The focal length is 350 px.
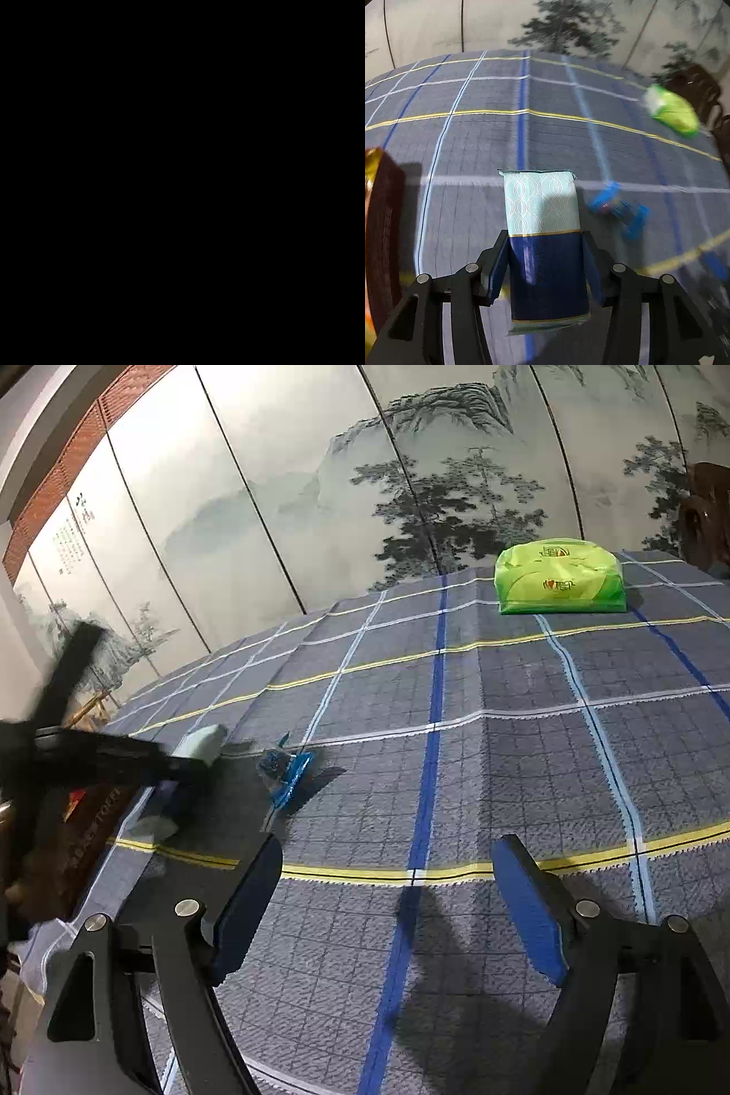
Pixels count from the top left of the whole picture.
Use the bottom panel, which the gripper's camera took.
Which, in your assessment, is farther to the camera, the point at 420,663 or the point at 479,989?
the point at 420,663

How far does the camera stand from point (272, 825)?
0.211 metres

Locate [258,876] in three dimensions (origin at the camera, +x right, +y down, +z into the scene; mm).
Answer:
(-30, 40, 87)

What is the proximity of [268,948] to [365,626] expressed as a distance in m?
0.390

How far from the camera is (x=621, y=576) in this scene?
236 mm

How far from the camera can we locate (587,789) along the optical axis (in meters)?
0.144

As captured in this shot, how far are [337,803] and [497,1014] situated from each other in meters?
0.147

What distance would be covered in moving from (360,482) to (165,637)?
110.7 cm

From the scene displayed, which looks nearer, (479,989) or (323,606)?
(479,989)

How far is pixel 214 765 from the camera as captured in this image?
30.2cm

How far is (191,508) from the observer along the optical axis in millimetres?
956

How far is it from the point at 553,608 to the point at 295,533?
38.02 inches

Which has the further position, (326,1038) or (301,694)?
(301,694)

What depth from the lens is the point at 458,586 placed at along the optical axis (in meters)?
0.451

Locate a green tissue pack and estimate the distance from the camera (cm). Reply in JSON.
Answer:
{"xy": [559, 576], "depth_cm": 26.9}

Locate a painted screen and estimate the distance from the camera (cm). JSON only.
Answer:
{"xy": [384, 478], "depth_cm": 81.2}

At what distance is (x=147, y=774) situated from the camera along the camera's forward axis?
7.63 inches

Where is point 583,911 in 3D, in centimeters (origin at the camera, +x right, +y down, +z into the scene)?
(5.2, 4.3, 6.2)

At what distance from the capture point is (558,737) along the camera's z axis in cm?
17.8
